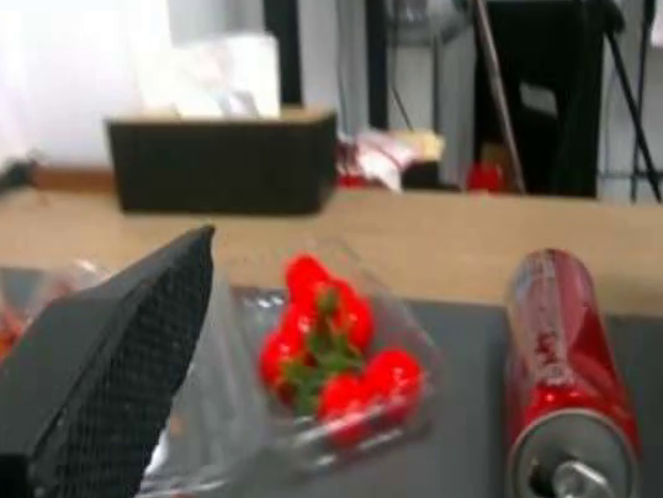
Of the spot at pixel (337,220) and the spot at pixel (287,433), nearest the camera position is the spot at pixel (287,433).
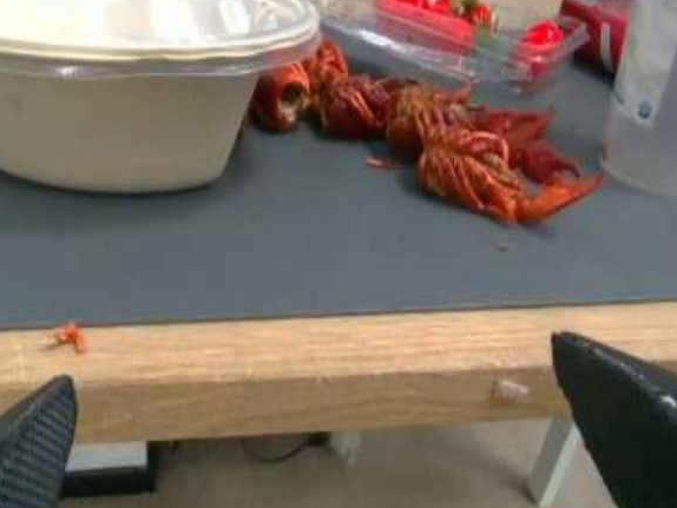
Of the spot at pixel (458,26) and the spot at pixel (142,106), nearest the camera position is the spot at pixel (142,106).
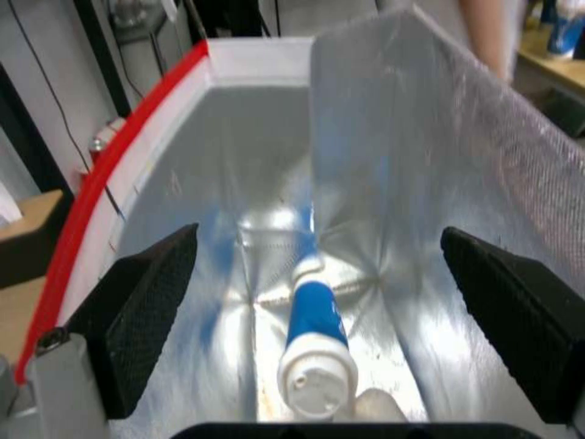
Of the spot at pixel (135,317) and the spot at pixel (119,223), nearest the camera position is the spot at pixel (135,317).
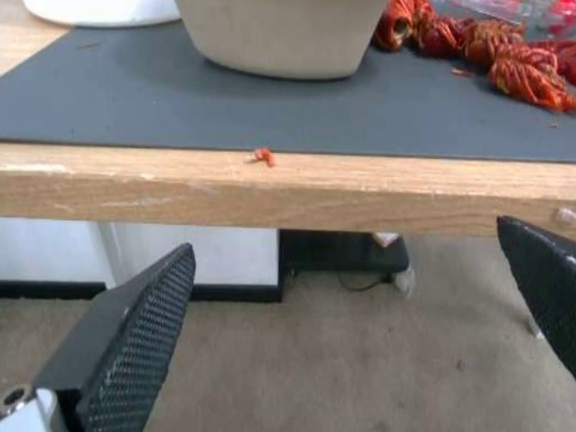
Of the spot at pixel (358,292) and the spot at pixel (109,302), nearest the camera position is the spot at pixel (109,302).
